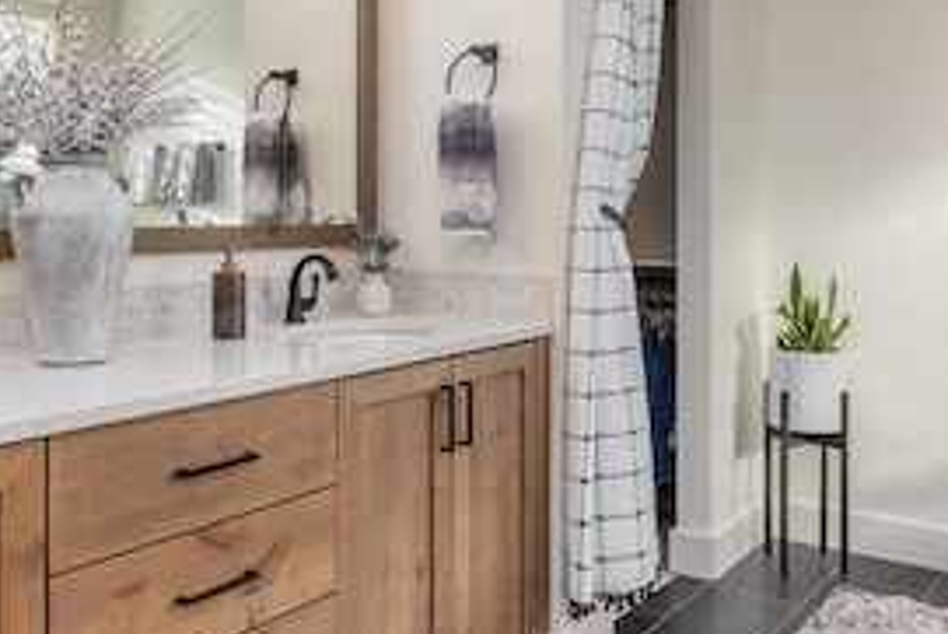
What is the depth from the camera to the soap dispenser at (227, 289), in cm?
205.7
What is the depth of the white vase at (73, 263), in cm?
160.4
